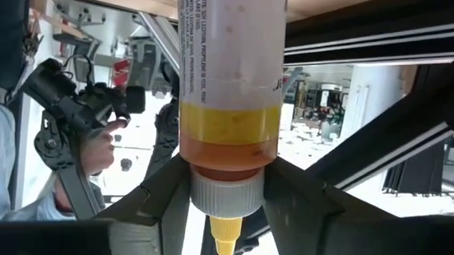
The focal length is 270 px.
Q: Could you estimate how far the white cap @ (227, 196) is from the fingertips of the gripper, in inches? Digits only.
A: 0.8
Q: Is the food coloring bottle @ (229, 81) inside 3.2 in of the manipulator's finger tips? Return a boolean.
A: True
